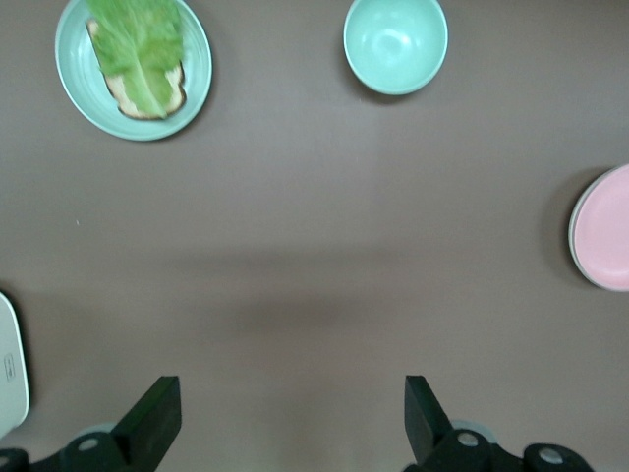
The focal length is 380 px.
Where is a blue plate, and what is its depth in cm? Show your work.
Location: (394, 38)
Endpoints: (345, 47), (446, 47)
Span in pixels = 446 - 345 = 101 px
Actual span ≈ 13.2 cm
Depth = focal length · actual span / span in pixels = 380 · 13.2 / 101 = 49.7 cm
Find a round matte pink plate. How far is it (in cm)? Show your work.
Location: (600, 221)
Endpoints: (599, 178), (599, 285)
Span in pixels = 285 - 178 = 107 px
Actual span ≈ 16.8 cm
Depth = focal length · actual span / span in pixels = 380 · 16.8 / 107 = 59.7 cm
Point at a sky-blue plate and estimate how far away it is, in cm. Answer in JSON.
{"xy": [77, 63], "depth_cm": 50.8}
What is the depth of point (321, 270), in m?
0.59
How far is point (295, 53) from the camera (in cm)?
52.9
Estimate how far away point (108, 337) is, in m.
0.59
